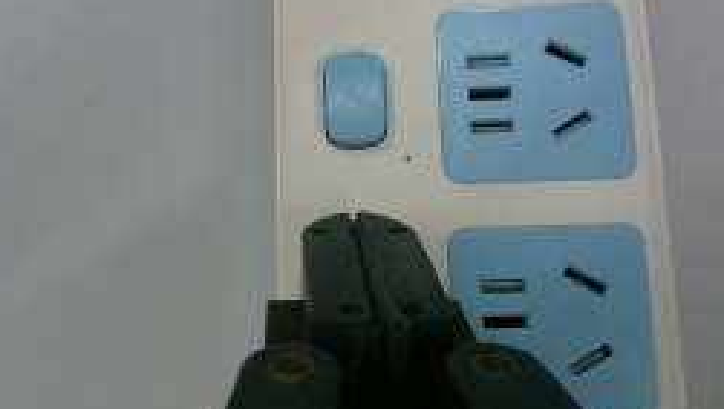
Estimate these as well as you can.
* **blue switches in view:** Y
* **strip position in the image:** (535, 93)
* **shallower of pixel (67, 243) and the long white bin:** no long white bin in view
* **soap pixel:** soap not visible
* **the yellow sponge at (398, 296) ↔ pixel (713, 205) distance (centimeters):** no yellow sponge in this image
